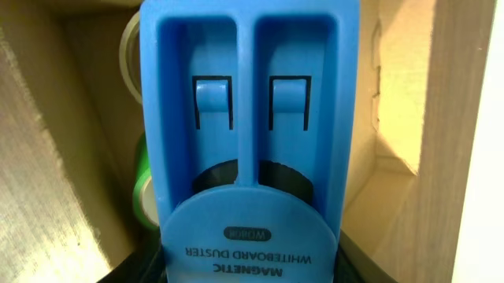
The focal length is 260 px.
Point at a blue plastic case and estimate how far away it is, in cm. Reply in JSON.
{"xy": [249, 61], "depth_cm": 6.1}
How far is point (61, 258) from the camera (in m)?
0.13
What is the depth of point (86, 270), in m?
0.14
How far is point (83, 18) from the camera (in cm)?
18.2
